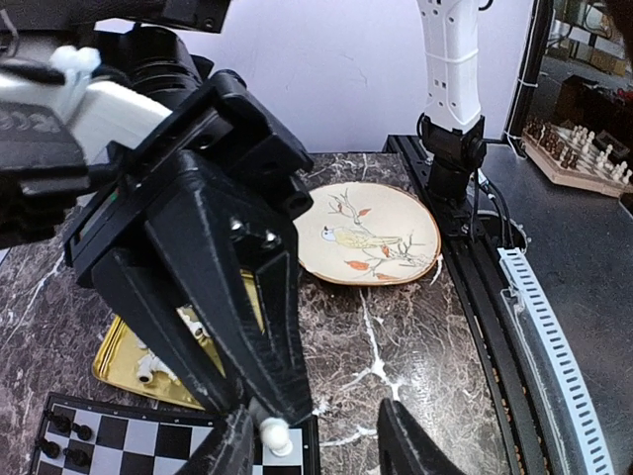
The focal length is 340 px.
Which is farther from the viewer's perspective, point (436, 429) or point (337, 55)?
point (337, 55)

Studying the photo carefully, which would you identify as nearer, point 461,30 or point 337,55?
point 461,30

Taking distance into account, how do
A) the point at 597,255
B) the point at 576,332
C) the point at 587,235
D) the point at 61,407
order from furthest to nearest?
1. the point at 587,235
2. the point at 597,255
3. the point at 576,332
4. the point at 61,407

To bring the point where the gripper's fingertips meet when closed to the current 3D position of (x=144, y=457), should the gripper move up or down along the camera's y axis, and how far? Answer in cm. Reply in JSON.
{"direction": "down", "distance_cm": 13.5}

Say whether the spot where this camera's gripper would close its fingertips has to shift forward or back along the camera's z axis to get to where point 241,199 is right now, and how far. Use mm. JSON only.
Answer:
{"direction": "forward", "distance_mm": 19}

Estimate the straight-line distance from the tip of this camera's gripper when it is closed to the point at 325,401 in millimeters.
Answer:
221

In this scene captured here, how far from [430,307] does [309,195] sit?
0.282 meters

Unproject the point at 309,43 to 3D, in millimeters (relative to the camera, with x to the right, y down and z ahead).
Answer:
(2, -350, 540)

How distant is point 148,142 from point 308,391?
0.318 feet

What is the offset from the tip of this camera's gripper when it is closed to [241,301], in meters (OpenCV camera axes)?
(-0.021, -0.036, 0.001)

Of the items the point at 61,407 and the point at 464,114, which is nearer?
the point at 61,407

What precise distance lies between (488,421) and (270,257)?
0.285 metres

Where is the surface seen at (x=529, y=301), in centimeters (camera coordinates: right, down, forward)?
(27.6, 7.8, 35.6)

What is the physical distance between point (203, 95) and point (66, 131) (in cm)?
4.3

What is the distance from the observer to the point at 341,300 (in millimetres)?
375

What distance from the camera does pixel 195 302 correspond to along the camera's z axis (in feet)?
0.298

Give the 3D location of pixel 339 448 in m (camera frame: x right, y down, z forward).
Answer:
(0.028, 0.183, 0.256)

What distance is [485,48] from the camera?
0.532 meters

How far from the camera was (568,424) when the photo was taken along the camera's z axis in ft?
0.783

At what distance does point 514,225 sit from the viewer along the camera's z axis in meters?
0.456

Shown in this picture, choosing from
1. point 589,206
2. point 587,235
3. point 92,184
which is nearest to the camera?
point 92,184

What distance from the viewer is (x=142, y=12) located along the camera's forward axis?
115 mm

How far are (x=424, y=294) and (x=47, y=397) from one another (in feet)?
1.440

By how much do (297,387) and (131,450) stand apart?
246 mm

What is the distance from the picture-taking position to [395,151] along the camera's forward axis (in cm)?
63.9

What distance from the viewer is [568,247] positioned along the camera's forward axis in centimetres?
41.8

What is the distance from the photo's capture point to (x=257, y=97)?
0.608 m
